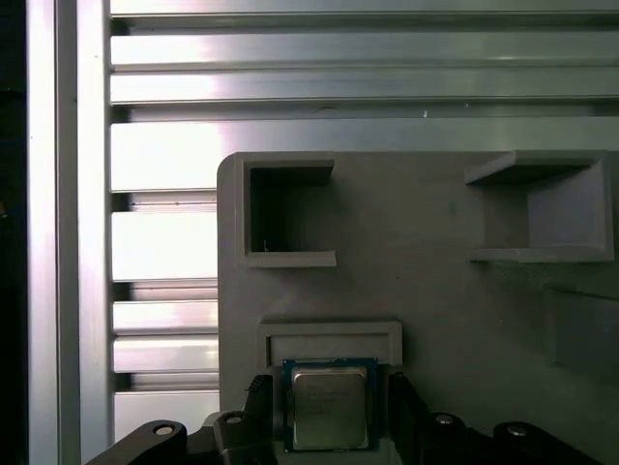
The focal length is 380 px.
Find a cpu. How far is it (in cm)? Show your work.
Position in the image: (327, 408)
Opposite edges: (287, 405), (378, 404)
Span in the image = sqrt((378 - 287)^2 + (405 - 404)^2) = 91 px
Actual span: about 3.6 cm
Distance from the camera = focal length * actual span / span in the image = 380 * 3.6 / 91 = 15.0 cm
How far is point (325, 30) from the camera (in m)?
0.175
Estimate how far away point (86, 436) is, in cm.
16.7
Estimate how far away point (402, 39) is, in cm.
17.5
